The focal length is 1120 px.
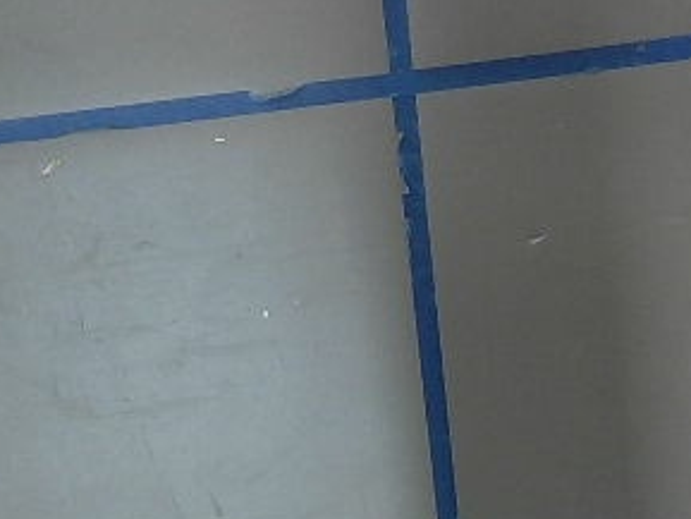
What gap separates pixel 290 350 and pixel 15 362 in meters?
0.121

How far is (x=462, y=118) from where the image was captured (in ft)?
1.552

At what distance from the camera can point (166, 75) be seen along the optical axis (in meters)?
0.469

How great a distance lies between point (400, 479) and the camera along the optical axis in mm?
505

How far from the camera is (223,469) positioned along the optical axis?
503 mm

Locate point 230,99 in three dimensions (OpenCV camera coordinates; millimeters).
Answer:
(-48, -67, 471)

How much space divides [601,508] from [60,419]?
0.817 ft

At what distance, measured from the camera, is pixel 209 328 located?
19.30 inches

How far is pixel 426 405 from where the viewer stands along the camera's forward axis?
19.62 inches

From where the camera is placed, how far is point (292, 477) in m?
0.505

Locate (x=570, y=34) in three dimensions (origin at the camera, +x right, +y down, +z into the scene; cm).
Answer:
(9.3, -9.3, 46.7)

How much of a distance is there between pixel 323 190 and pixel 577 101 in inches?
4.44

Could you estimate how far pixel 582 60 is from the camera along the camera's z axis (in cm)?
46.9

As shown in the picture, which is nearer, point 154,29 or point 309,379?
point 154,29

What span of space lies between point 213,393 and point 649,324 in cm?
19.5

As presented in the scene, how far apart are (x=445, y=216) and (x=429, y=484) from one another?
0.124 m

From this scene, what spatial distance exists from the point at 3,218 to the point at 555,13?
0.811 ft

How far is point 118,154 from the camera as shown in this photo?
0.475 meters

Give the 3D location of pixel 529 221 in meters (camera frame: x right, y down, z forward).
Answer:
(0.079, -0.016, 0.482)

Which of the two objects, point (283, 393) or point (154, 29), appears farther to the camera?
point (283, 393)
